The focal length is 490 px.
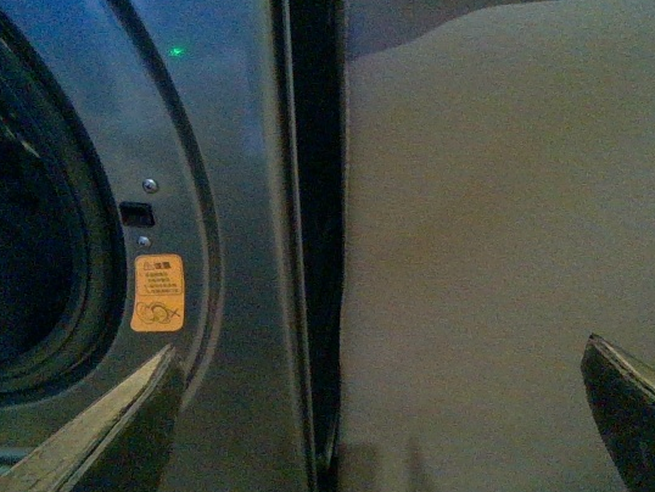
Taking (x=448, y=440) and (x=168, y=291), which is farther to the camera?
(x=448, y=440)

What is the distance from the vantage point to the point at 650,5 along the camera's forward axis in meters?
0.20

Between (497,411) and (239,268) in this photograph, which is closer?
(239,268)

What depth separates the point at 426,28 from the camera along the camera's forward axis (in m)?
0.21

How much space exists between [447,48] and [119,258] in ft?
0.69

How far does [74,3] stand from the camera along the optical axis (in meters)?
0.21

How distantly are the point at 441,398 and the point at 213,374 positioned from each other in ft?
0.49

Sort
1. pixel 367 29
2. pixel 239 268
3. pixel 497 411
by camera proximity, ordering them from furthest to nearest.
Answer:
1. pixel 497 411
2. pixel 239 268
3. pixel 367 29

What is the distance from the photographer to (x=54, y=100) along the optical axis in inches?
9.20

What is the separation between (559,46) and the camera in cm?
21.0

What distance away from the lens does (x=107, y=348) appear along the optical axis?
1.052 ft

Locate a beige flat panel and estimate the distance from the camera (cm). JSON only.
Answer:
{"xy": [526, 250], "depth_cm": 25.9}

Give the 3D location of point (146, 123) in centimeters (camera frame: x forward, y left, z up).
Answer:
(23.0, 8.6, 5.8)

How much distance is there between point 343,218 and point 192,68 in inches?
4.30

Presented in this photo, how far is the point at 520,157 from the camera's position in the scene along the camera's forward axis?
0.770 ft

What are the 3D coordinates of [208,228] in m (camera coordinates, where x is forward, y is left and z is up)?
(0.258, 0.063, 0.009)

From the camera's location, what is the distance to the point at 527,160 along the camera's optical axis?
235mm

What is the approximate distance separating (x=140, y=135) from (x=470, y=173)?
0.16 m
